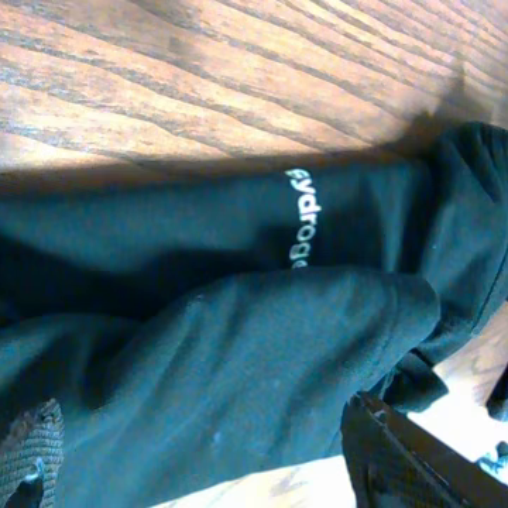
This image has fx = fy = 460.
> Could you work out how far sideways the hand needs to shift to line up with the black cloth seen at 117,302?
left: 1.2in
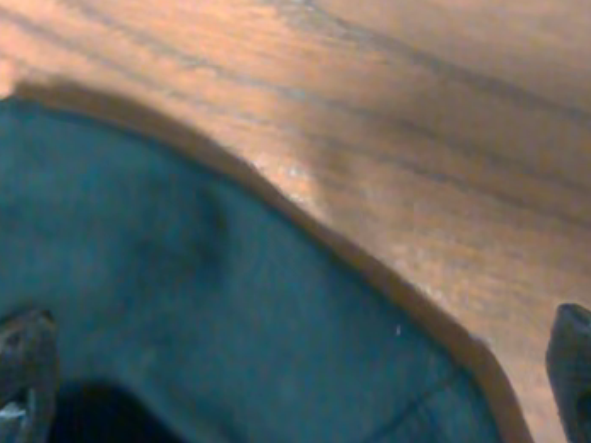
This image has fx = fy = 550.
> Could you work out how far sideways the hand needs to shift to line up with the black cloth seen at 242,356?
left: 0.7in
